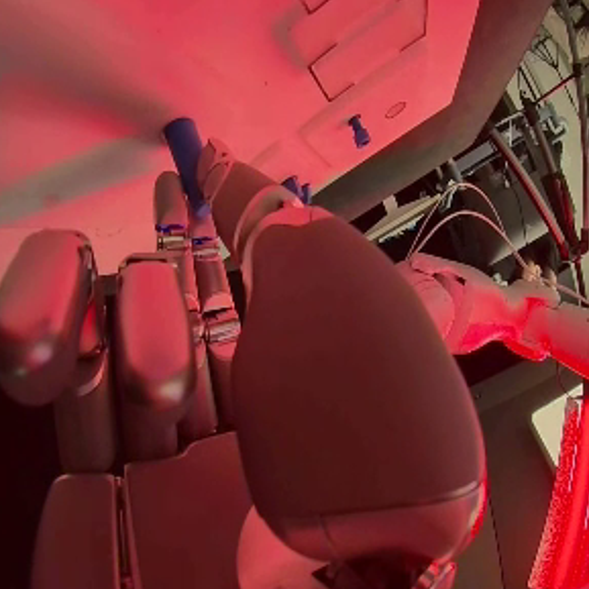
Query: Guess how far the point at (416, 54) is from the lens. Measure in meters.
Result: I'd say 0.16 meters.
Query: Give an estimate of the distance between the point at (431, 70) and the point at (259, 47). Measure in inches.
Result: It comes to 7 inches.
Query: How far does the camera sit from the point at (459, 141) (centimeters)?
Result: I'd say 50 centimeters.
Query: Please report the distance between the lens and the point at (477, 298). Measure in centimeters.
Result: About 35 centimeters.
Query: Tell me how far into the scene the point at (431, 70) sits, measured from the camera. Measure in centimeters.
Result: Maybe 20 centimeters.
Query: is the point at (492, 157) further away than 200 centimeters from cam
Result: No.
